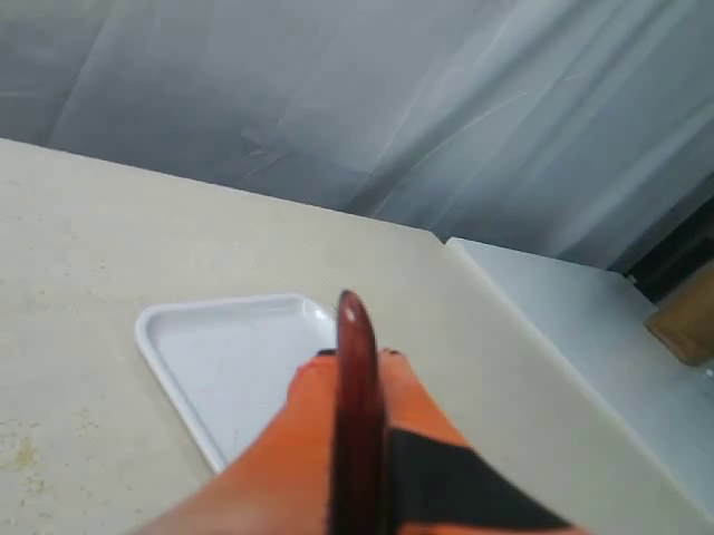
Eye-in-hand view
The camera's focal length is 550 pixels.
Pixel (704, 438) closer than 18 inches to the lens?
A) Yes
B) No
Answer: B
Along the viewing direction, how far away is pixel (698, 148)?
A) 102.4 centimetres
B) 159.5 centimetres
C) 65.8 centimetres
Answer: B
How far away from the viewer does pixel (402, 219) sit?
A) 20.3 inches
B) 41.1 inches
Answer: B
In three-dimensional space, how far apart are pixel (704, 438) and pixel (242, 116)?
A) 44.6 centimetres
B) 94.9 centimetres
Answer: B
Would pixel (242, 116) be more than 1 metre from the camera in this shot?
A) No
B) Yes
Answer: A
